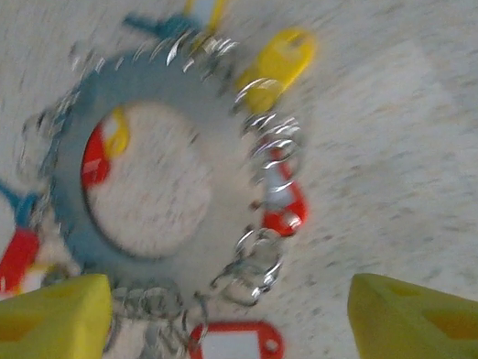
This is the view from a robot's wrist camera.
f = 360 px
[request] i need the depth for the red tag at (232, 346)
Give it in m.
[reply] 0.177 metres
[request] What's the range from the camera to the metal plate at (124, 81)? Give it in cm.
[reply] 20.6 centimetres
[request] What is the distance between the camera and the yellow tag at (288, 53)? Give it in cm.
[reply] 17.2 centimetres
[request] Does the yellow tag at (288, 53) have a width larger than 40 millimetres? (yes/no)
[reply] No
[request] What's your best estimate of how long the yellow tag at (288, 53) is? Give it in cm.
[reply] 4.4 centimetres
